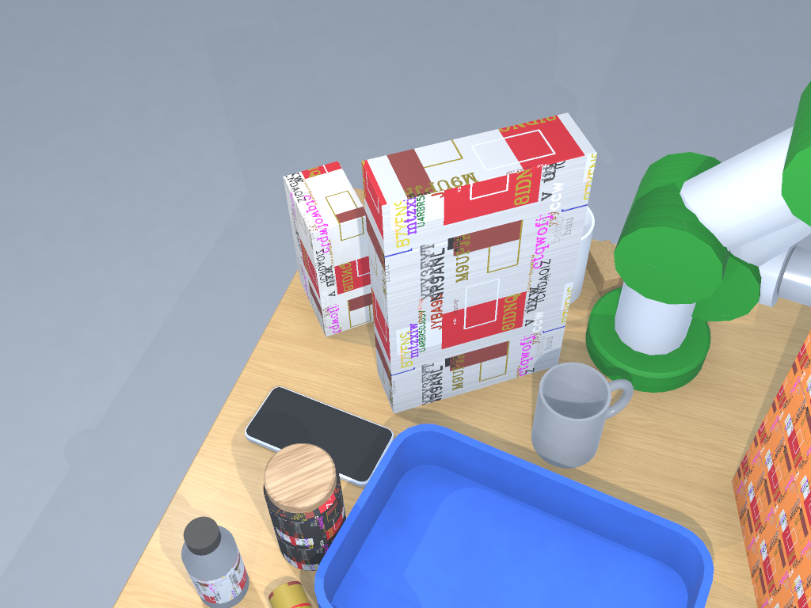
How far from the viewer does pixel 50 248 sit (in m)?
2.047

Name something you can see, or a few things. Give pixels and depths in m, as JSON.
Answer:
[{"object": "bottle", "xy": [214, 564], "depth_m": 0.782}, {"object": "jar", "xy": [304, 503], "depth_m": 0.767}]

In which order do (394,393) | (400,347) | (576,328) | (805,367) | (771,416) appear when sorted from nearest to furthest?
(805,367) < (771,416) < (400,347) < (394,393) < (576,328)

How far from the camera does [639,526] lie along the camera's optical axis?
835 mm

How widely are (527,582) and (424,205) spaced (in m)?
0.372

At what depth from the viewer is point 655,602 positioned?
0.837m

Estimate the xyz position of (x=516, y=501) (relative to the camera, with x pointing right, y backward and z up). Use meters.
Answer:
(0.112, -0.906, -0.199)

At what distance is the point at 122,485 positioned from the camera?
1.656m

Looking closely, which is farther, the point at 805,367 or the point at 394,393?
the point at 394,393

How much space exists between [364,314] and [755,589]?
497 millimetres

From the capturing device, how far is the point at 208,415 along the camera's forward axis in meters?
1.750

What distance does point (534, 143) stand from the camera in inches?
30.89

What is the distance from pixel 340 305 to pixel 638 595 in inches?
17.13

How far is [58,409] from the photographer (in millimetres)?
1766

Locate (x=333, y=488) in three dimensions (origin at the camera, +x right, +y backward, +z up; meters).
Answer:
(-0.063, -0.784, -0.161)

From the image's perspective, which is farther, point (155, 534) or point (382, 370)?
point (382, 370)

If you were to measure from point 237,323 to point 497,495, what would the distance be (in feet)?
3.586

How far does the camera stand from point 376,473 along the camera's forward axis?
2.809ft
